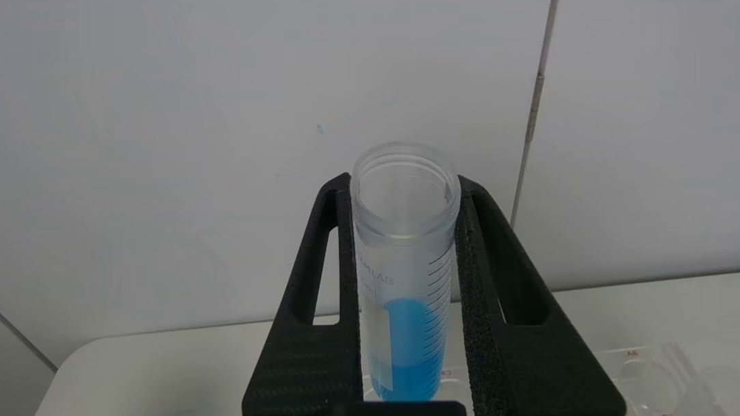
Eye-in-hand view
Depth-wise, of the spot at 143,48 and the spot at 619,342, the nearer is the spot at 143,48.
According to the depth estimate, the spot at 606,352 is 0.345 m from the camera.
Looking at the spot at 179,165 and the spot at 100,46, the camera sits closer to the spot at 100,46.
